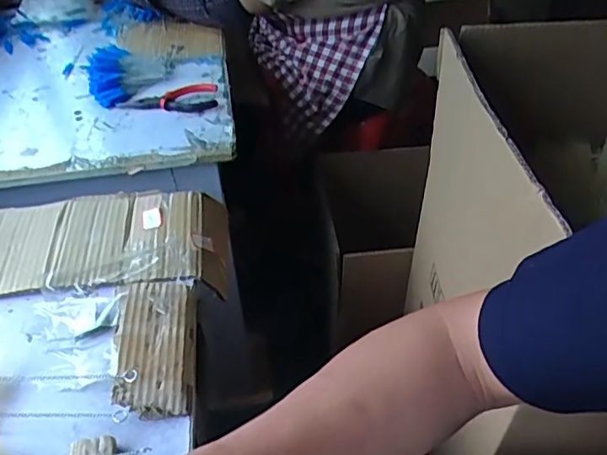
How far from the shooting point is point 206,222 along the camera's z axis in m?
0.694

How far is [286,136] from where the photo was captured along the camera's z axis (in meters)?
1.206

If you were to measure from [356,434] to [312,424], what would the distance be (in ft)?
0.095

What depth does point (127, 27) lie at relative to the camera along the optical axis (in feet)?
3.677

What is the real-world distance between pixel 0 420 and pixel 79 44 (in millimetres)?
823

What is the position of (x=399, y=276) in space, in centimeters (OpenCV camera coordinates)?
(17.3, 8.9, 100.6)

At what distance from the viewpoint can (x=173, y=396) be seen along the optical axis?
1.682 feet

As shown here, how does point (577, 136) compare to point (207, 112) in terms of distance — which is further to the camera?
point (577, 136)

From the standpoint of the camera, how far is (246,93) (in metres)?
1.146

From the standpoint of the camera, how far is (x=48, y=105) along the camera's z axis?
3.036 feet

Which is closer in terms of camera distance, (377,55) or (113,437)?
(113,437)

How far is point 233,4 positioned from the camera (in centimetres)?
109.1

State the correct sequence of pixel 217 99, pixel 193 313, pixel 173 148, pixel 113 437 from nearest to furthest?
pixel 113 437
pixel 193 313
pixel 173 148
pixel 217 99

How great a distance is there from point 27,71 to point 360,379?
3.113 ft

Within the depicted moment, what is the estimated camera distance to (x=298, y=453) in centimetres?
32.9

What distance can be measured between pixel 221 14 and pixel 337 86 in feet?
0.915

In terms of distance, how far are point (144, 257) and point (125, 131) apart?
29.5 centimetres

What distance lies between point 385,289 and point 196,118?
45.2 cm

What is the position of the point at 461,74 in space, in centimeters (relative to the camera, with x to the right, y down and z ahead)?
(17.6, -17.1, 61.9)

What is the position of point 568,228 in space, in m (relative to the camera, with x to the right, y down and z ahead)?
(0.208, 0.001, 0.436)

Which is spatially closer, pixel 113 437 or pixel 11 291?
pixel 113 437

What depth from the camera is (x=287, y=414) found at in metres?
0.337

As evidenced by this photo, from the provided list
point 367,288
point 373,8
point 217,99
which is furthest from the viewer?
point 373,8
